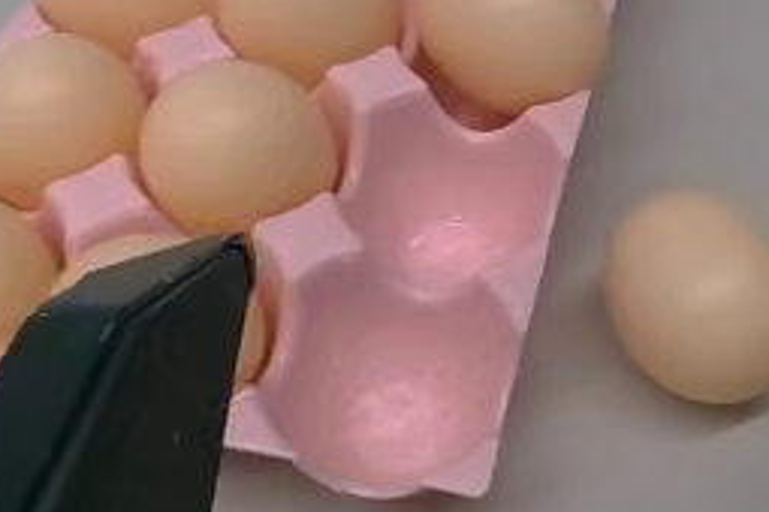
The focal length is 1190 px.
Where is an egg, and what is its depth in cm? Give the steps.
Position in the image: (704, 299)
Edge pixels: (639, 363), (765, 237)
Size in the image = √((765 - 639)² + (363 - 237)²) = 178 px
Physical size ≈ 3.5 cm
Distance = focal length · physical size / size in the image = 1190 · 3.5 / 178 = 23.4 cm
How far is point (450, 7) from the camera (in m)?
0.257
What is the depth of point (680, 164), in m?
0.291
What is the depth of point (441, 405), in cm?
22.5
